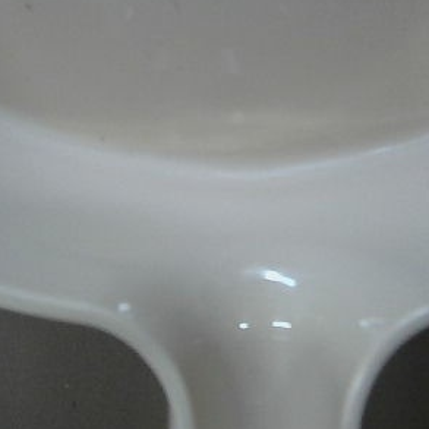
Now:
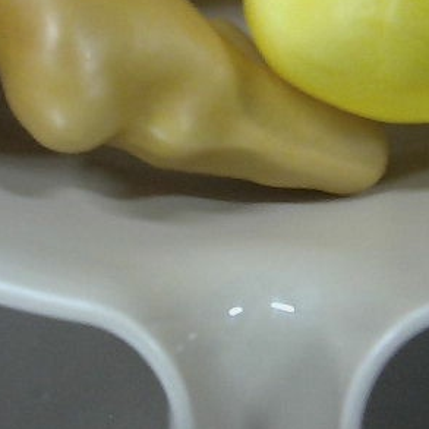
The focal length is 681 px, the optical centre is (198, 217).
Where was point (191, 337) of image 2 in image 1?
moved
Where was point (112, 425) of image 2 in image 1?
out of view
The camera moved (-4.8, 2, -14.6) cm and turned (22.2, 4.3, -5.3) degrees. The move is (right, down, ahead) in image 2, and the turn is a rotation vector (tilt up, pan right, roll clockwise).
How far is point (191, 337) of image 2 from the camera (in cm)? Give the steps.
Match in image 1: it moved, so can't triangulate
Estimated depth ≈ 11.7 cm
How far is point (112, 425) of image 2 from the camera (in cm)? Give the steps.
Match in image 1: out of view, so can't triangulate
Estimated depth ≈ 31.2 cm
